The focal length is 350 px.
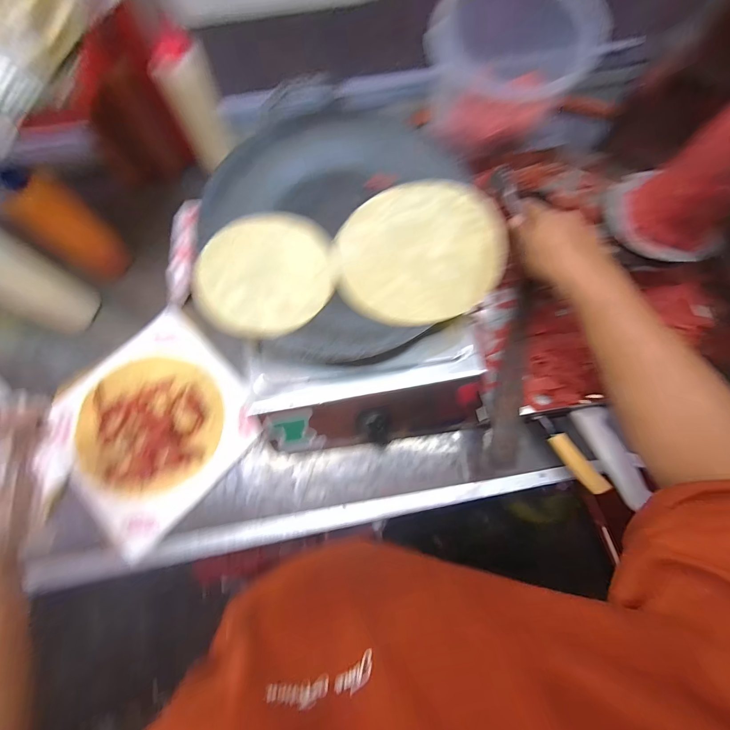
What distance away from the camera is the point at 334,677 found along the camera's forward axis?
9.65 inches

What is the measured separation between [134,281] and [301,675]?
0.62 m

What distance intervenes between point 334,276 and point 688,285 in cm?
50.0

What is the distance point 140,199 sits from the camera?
0.60 m

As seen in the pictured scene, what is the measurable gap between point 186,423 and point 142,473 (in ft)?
0.28

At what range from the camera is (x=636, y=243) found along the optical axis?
414mm

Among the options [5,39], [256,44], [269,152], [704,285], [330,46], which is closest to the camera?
[5,39]

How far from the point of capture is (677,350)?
325mm

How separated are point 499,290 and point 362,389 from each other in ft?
0.86

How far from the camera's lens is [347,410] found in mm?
430

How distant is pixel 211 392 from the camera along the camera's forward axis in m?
0.52

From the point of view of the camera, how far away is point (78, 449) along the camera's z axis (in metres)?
0.50

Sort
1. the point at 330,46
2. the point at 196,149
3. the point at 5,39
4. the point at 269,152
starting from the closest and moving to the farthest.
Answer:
the point at 5,39 < the point at 269,152 < the point at 196,149 < the point at 330,46

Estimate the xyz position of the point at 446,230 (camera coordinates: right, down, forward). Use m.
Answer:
(0.096, -0.159, 0.409)

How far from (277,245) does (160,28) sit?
353 millimetres

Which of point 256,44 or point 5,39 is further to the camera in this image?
point 256,44

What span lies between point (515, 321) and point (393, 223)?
22.5 cm

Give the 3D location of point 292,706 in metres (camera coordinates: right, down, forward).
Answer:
(-0.047, 0.221, 0.225)

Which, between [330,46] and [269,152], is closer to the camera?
[269,152]

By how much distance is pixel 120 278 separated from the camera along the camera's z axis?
58.3 centimetres

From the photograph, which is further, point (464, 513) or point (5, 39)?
point (464, 513)

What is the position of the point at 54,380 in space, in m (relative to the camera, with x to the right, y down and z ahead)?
(-0.496, 0.025, 0.554)

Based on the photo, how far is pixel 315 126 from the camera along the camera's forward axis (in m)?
0.43
